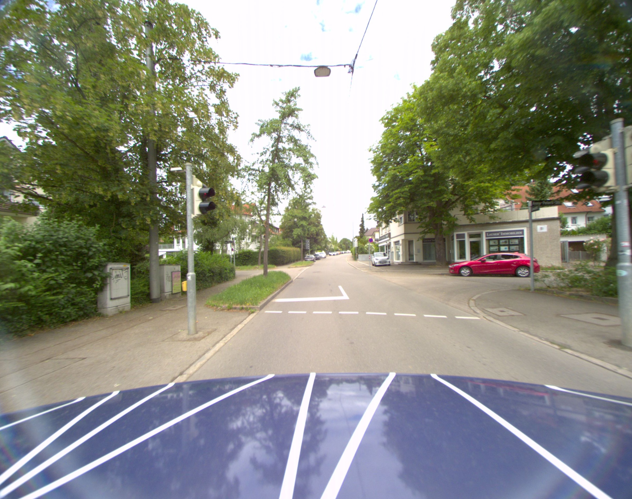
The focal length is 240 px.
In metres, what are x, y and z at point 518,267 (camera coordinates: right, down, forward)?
(11.34, 1.00, 13.32)

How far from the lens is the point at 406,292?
10.7m

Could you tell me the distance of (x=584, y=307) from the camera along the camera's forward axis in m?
6.36

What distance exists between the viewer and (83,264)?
5.95 m

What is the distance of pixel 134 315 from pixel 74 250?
258 centimetres

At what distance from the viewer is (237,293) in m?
8.77

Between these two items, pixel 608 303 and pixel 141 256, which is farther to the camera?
pixel 141 256

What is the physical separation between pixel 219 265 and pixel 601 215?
53.4 ft

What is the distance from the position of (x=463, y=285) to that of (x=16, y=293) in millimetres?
15506

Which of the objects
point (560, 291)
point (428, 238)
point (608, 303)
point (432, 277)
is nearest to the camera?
point (608, 303)

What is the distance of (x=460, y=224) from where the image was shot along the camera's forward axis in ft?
64.0

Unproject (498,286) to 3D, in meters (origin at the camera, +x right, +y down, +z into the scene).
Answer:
(8.76, 1.80, 11.42)

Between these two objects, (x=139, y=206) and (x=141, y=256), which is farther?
(x=141, y=256)

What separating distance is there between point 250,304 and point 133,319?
133 inches

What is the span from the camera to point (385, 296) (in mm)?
9801

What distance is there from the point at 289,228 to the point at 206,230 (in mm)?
35396

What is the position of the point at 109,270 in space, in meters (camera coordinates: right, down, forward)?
(-5.80, 0.59, 6.53)

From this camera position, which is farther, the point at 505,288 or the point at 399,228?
the point at 399,228

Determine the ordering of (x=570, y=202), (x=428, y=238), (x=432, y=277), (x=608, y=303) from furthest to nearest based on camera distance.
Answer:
(x=428, y=238), (x=432, y=277), (x=570, y=202), (x=608, y=303)

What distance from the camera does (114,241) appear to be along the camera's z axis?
770cm

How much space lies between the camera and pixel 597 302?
6.16 metres

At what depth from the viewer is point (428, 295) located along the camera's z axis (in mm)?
9820

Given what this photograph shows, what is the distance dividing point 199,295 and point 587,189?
498 inches
